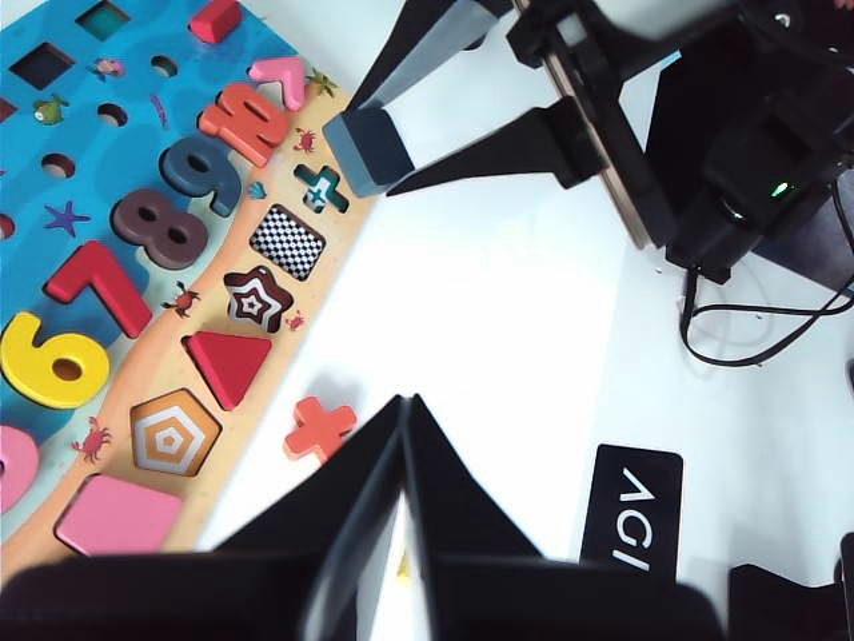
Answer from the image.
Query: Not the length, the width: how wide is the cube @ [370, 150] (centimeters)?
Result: My estimate is 2.5 cm.
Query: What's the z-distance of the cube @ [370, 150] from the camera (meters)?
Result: 0.213 m, roughly.
